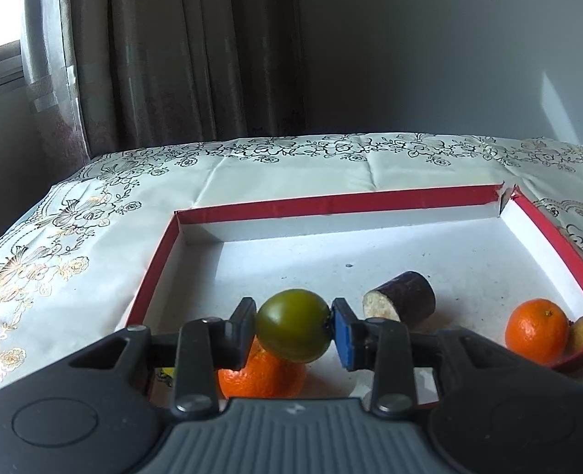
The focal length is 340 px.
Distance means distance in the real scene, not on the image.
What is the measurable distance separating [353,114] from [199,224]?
100.4cm

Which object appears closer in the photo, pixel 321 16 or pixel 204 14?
pixel 204 14

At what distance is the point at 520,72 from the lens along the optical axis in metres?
0.771

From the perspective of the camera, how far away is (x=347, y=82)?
43.16 inches

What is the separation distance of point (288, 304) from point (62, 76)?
0.650 m

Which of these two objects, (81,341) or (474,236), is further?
(474,236)

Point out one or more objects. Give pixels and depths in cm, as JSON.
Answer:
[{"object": "green fruit", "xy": [293, 325], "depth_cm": 13.2}, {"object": "red-rimmed tray", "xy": [332, 203], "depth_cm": 28.6}, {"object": "orange", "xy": [261, 375], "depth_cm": 15.0}]

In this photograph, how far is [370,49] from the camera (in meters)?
0.996

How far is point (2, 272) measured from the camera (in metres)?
0.273

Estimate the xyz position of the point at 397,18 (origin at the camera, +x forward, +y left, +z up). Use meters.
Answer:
(0.895, -0.341, 0.698)

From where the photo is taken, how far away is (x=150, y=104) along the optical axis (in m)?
0.633

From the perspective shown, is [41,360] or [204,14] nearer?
[41,360]

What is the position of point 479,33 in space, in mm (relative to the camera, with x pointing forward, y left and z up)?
(786, -572, 611)

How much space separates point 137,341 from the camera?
8.7 cm

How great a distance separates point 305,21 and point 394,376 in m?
1.250

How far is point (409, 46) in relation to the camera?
3.049 feet

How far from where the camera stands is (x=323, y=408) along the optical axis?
0.061 meters
